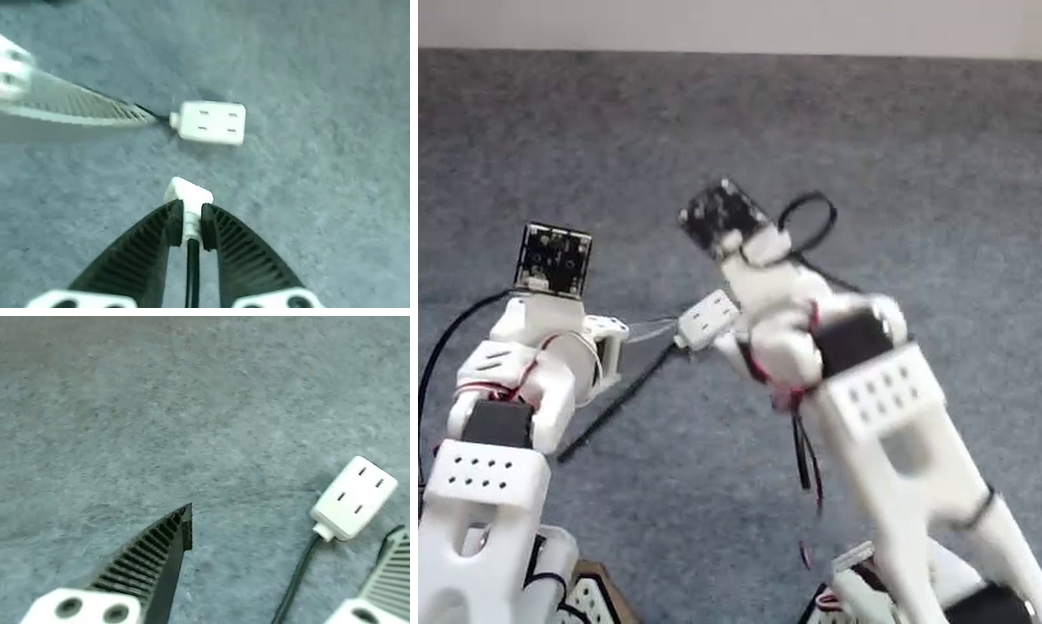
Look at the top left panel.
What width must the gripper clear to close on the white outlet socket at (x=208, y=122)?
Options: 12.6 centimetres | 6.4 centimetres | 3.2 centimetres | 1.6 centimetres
3.2 centimetres
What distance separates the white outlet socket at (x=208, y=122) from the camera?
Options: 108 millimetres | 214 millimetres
214 millimetres
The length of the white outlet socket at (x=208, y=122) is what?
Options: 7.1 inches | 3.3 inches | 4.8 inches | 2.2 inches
2.2 inches
